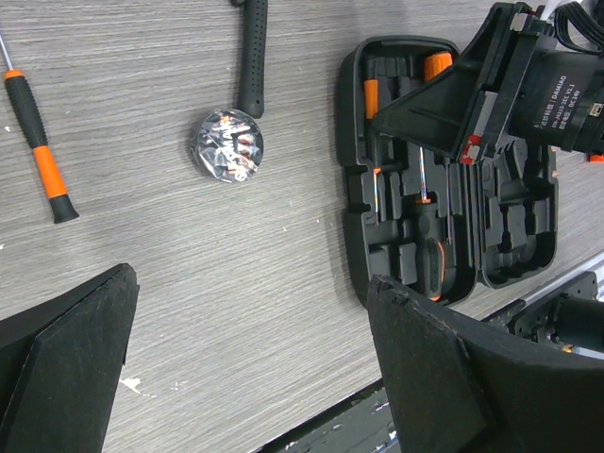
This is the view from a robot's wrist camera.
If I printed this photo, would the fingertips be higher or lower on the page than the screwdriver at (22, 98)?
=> lower
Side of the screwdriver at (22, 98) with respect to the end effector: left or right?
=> left
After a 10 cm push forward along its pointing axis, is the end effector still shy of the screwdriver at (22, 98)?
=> yep
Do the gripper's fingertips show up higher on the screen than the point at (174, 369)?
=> yep
